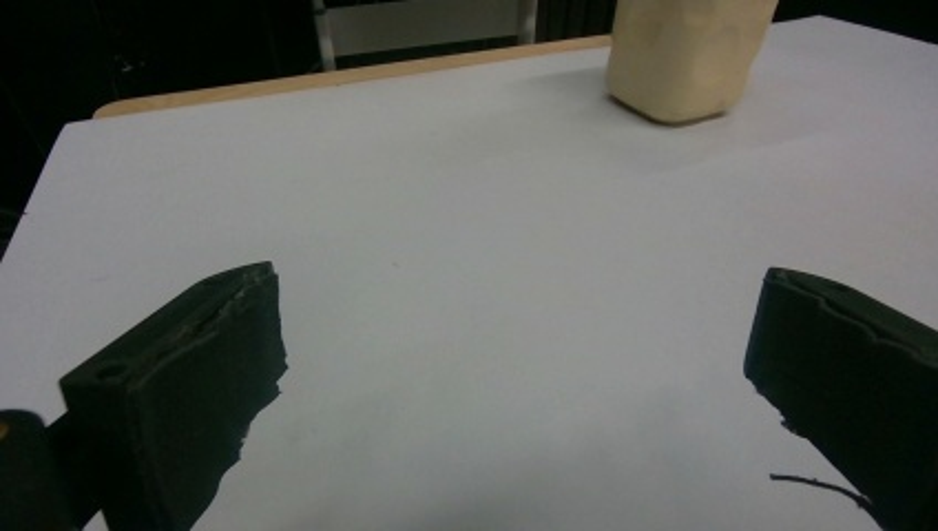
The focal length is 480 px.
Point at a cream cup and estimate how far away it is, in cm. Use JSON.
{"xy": [684, 56], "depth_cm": 31.3}
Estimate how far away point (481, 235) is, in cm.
24.9
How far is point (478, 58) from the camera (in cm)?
52.4
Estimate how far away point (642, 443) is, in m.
0.162
